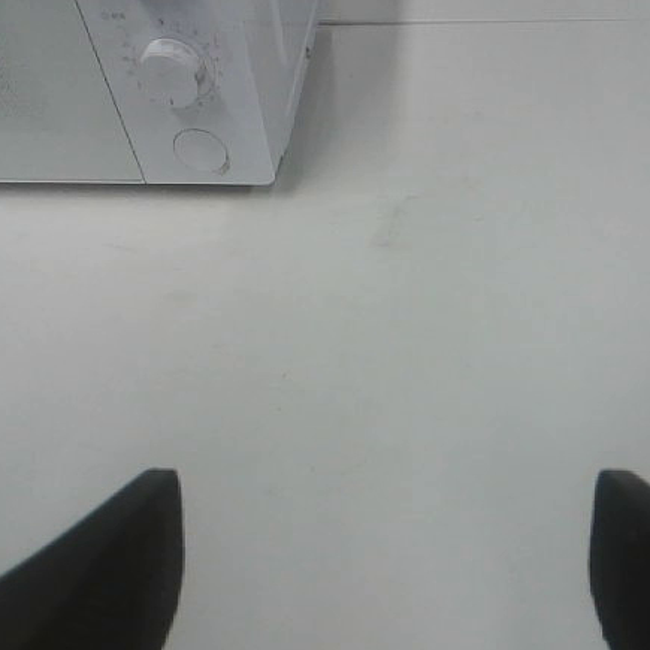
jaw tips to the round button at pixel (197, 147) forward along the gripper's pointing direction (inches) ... 16.2
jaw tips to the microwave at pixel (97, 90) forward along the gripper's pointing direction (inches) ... 15.6
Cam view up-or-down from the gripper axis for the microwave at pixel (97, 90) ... up
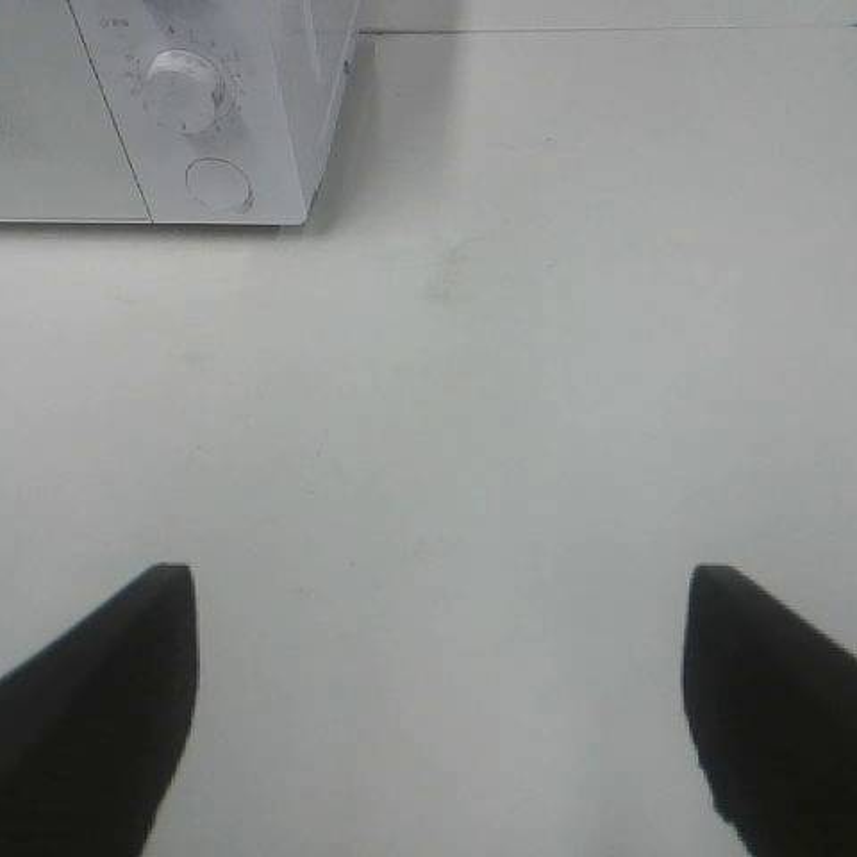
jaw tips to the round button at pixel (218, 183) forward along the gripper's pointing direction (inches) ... 16.2
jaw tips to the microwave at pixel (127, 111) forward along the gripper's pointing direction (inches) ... 15.5
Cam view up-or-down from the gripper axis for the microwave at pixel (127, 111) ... up
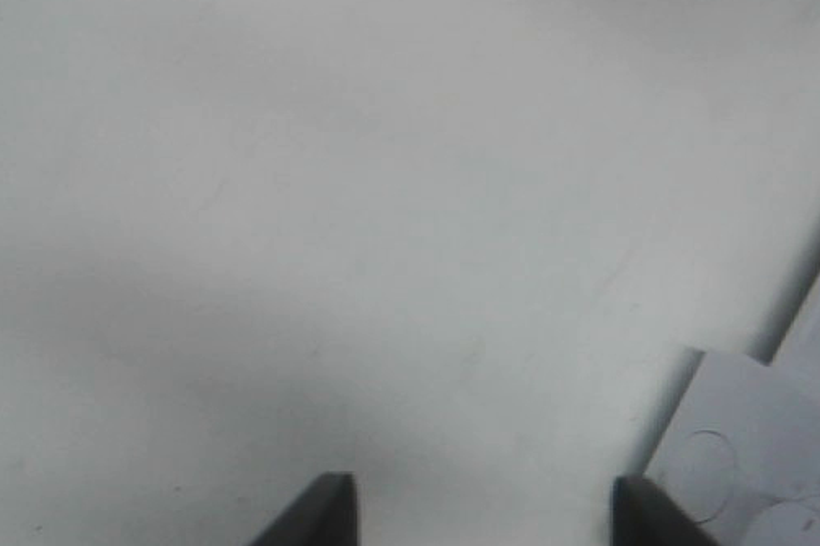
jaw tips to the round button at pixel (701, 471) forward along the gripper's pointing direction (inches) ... 7.2
